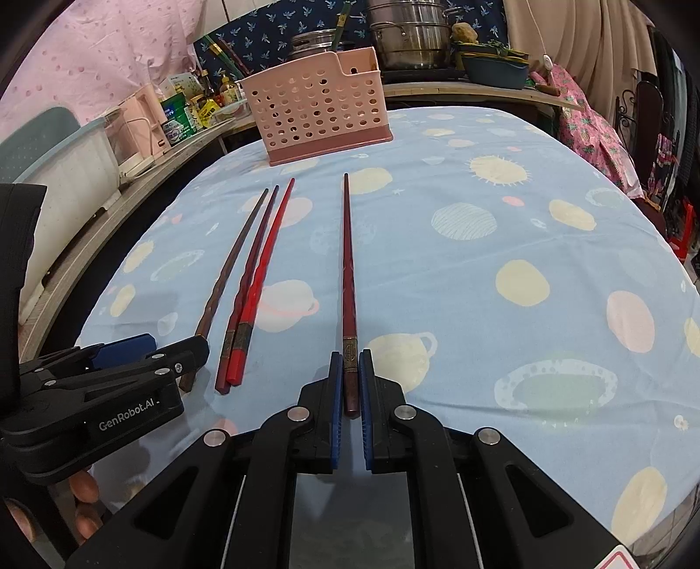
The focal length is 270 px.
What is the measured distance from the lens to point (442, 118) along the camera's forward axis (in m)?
0.388

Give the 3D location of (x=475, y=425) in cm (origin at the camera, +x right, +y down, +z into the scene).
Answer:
(5.3, 5.6, 9.7)

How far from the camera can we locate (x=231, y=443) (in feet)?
0.203

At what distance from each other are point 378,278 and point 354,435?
94 mm

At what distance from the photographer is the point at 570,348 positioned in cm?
10.4

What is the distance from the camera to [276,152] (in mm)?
351

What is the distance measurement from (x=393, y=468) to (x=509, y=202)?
0.213 meters

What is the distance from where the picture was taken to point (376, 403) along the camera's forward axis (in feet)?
0.268

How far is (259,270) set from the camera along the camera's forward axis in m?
0.191

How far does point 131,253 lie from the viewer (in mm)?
307

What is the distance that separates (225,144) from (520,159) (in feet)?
2.547

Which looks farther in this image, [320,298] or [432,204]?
[432,204]

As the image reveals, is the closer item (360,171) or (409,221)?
(409,221)

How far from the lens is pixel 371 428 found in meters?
0.071

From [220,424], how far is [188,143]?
0.696 meters

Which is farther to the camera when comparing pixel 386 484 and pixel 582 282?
pixel 582 282

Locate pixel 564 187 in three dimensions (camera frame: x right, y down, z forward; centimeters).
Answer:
(21.2, -10.7, 19.3)

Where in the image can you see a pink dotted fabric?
(101, 47)
